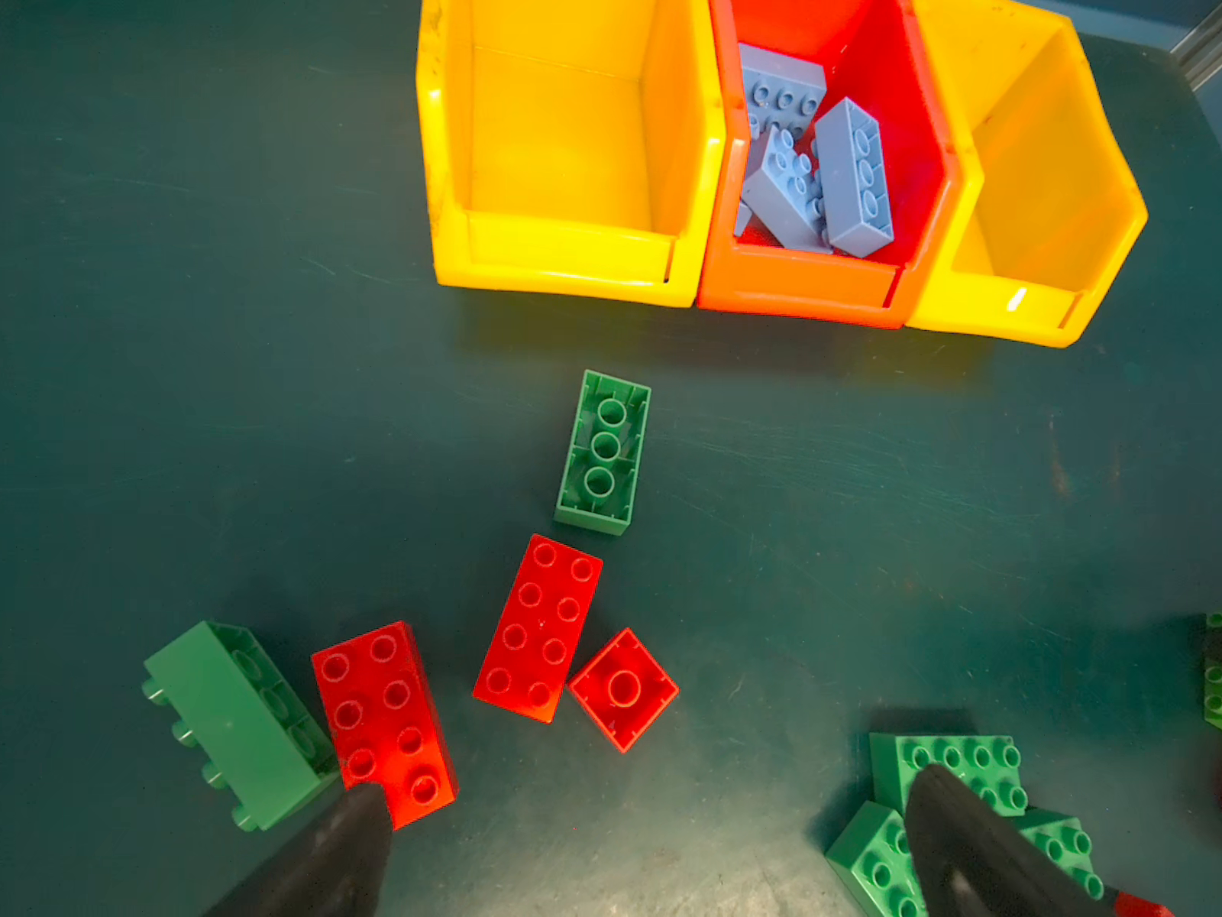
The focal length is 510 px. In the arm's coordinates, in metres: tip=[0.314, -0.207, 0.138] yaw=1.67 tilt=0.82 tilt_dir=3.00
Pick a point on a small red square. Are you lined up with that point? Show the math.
Small red square: pixel (622, 689)
Spot straight below the gripper: (559, 728)
Gap right in the picture ≈ 0.022 m
Gap up in the picture ≈ 0.014 m
Picture right, in the arm's axes = (cos(yaw), sin(yaw)) = (cos(1.67), sin(1.67)) = (-0.099, 0.995)
Picture up, in the arm's axes = (-sin(yaw), cos(yaw)) = (-0.995, -0.099)
Move = gap right * picture right + gap up * picture up = 0.022 * (-0.099, 0.995) + 0.014 * (-0.995, -0.099) = (-0.016, 0.021) m
New position = tip + move = (0.314, -0.207) + (-0.016, 0.021) = (0.298, -0.186) m
Distance to move = sqrt((-0.016)^2 + 0.021^2) = 0.026 m
Lined up (within 0.02 m)? 0.026 >= 0.02, so no
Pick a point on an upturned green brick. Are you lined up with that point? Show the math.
Upturned green brick: pixel (603, 452)
Spot straight below the gripper: (559, 728)
Gap right in the picture ≈ 0.014 m
Gap up in the picture ≈ 0.109 m
Picture right, in the arm's axes = (cos(yaw), sin(yaw)) = (cos(1.67), sin(1.67)) = (-0.099, 0.995)
Picture up, in the arm's axes = (-sin(yaw), cos(yaw)) = (-0.995, -0.099)
Move = gap right * picture right + gap up * picture up = 0.014 * (-0.099, 0.995) + 0.109 * (-0.995, -0.099) = (-0.110, 0.003) m
New position = tip + move = (0.314, -0.207) + (-0.110, 0.003) = (0.204, -0.204) m
Distance to move = sqrt((-0.110)^2 + 0.003^2) = 0.110 m
Lined up (within 0.02 m)? 0.110 >= 0.02, so no
